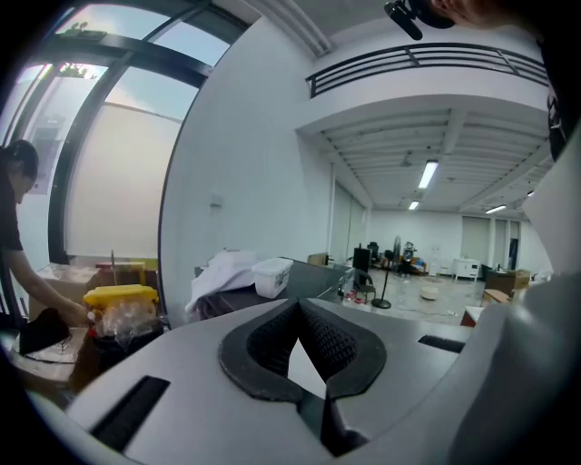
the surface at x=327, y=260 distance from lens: 2.27 meters
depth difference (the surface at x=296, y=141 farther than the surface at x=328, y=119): 0.29 meters
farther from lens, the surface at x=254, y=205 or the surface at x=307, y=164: the surface at x=307, y=164
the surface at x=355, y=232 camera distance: 4.53 meters
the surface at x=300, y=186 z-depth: 1.75 meters
